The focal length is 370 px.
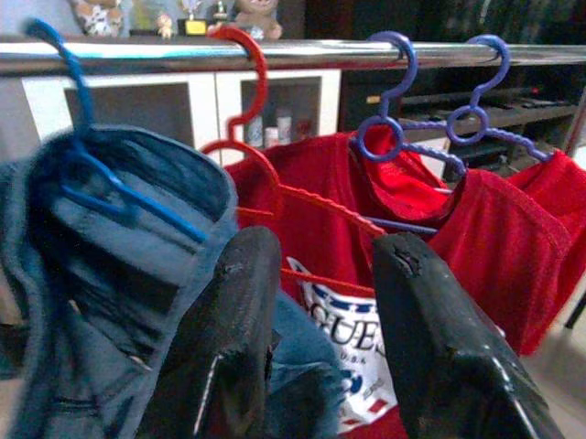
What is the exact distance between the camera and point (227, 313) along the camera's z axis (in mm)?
65

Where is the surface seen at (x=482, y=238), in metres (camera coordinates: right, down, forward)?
(0.155, 0.016, 0.308)

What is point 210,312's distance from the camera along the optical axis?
6.6 centimetres

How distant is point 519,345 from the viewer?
300mm

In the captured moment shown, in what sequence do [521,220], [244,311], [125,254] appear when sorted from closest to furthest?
[244,311] < [125,254] < [521,220]

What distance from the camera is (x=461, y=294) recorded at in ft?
0.228

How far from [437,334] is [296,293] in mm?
280

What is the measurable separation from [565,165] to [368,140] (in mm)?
177

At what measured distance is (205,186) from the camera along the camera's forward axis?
212 millimetres

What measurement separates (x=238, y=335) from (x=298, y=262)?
28.4cm

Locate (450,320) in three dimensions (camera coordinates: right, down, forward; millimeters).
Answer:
(26, 17, 63)

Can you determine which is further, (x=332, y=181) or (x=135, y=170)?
(x=332, y=181)

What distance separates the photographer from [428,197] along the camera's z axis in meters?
0.364

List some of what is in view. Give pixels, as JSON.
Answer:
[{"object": "blue plastic hanger", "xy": [88, 165]}, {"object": "thin red plastic hanger", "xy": [261, 90]}]

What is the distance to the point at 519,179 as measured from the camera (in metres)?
0.350

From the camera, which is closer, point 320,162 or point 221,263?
point 221,263

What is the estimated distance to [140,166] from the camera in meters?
0.216

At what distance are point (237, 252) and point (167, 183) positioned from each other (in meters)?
0.153
